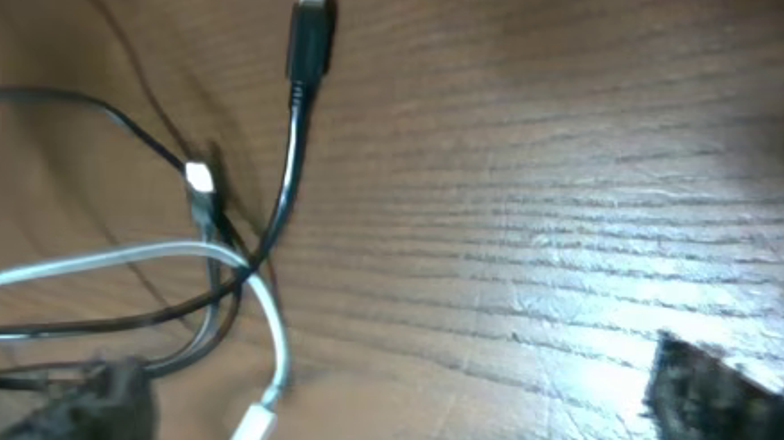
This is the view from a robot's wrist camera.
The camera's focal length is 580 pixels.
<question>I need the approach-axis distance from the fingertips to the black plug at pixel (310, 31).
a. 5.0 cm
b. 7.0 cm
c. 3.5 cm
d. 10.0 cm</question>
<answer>d</answer>
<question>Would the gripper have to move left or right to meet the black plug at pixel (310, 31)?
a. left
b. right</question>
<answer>a</answer>
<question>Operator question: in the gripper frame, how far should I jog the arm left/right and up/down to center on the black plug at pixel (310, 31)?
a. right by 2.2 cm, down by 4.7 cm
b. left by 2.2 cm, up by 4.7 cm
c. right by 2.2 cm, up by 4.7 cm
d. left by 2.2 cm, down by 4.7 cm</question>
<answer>b</answer>
